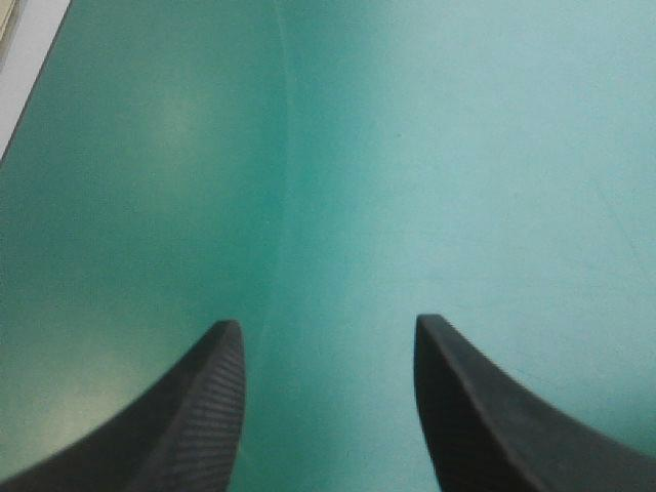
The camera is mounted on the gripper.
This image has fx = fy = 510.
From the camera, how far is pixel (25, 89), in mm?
360mm or so.

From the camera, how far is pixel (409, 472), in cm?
Looks like 28.3cm.

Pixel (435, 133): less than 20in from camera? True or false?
true

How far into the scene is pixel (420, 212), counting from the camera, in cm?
Looks like 33.6cm.

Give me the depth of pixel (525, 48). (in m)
Approximately 0.383m.

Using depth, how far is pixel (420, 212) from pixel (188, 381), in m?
About 0.264m apart.

